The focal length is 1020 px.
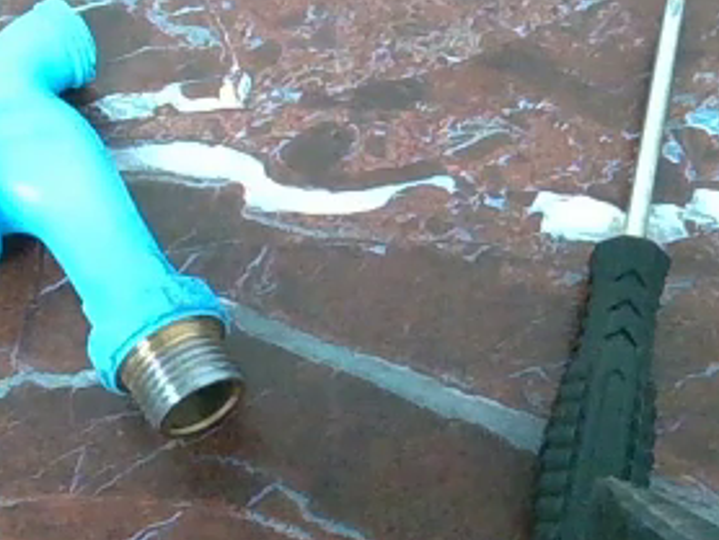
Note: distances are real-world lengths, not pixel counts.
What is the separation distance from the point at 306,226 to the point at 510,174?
0.047m

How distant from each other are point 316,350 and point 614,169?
3.11 inches

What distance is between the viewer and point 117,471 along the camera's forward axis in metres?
0.197

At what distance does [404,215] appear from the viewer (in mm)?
227

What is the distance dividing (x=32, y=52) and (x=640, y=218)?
13.7 centimetres

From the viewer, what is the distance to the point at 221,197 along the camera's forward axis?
0.751 ft

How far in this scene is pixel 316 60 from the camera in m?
0.248

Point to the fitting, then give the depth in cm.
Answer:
[63,215], 20.0 cm

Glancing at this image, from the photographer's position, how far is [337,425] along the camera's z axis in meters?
0.203

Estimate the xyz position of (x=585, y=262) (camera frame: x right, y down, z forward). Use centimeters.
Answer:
(4.8, -0.1, 22.1)

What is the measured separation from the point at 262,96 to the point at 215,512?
0.101 metres

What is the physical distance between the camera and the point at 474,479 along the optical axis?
19.7 cm

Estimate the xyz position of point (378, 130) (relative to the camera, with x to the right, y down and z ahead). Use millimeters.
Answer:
(4, -32, 238)

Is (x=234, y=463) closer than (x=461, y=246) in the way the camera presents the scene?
Yes

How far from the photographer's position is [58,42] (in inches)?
8.97

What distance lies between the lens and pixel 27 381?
20.7 centimetres

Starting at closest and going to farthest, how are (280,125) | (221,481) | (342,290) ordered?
(221,481) → (342,290) → (280,125)

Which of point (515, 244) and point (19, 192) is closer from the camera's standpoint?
point (19, 192)
